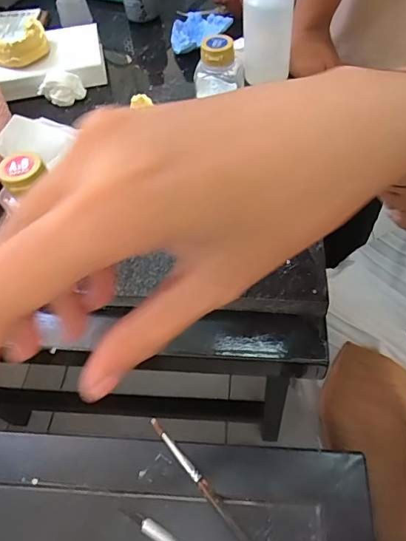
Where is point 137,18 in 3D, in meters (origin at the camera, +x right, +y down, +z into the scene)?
(-0.086, -0.335, 0.525)

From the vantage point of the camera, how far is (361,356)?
18.96 inches

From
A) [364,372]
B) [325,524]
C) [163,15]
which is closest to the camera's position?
[325,524]

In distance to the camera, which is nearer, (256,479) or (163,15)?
(256,479)

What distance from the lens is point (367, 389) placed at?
457 mm

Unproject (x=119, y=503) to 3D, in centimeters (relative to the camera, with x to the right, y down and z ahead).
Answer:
(-5.4, 15.2, 30.4)

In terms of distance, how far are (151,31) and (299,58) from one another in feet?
0.815

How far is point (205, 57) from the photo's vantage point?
353 millimetres

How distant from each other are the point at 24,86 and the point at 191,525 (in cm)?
43.1

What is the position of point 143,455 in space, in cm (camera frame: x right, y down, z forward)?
(-4.0, 12.6, 31.3)

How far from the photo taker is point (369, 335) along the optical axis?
50.3 centimetres

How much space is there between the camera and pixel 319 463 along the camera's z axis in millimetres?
302

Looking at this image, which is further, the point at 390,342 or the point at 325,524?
the point at 390,342

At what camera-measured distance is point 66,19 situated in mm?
545

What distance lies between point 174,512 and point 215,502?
2.8 cm

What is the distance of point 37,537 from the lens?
0.998ft

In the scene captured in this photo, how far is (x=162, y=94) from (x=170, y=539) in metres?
0.395

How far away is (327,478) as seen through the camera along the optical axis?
297 millimetres

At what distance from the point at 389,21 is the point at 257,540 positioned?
1.674ft

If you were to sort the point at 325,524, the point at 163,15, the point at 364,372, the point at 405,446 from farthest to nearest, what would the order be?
1. the point at 163,15
2. the point at 364,372
3. the point at 405,446
4. the point at 325,524

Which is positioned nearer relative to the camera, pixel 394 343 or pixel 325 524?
pixel 325 524

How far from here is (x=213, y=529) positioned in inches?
11.48

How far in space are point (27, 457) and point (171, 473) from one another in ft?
0.340
